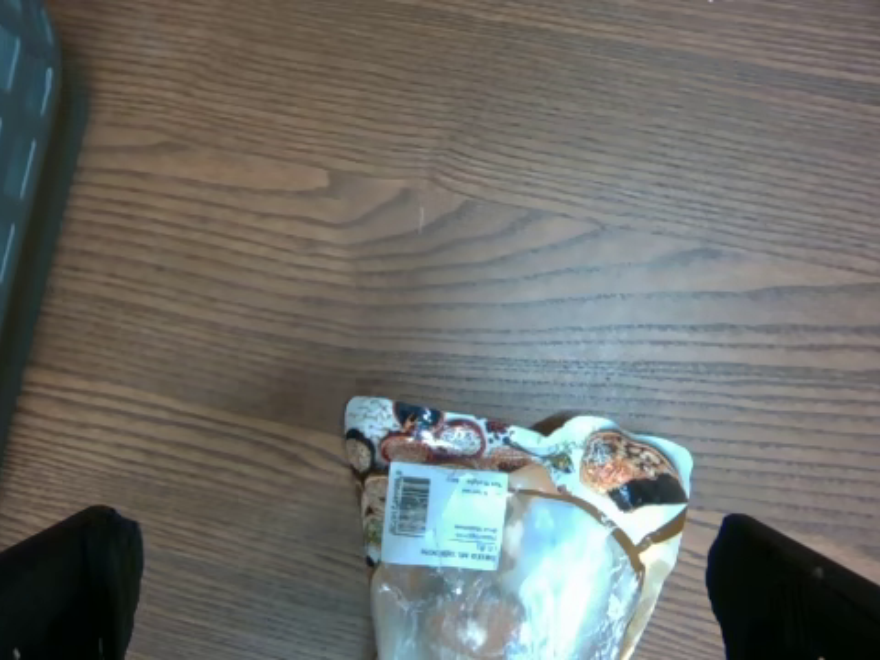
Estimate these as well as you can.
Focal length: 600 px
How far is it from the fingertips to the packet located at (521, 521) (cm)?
About 16.3 centimetres from the packet located at (521, 521).
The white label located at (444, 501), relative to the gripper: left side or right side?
Hmm, right.
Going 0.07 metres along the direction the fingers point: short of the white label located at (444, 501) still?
yes
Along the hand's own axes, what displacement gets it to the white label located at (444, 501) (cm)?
Shift 1.1 centimetres to the right, 9.6 centimetres down and 11.7 centimetres forward.
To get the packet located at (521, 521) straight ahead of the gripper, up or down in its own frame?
In the gripper's frame, the vertical direction toward the packet located at (521, 521) is down.
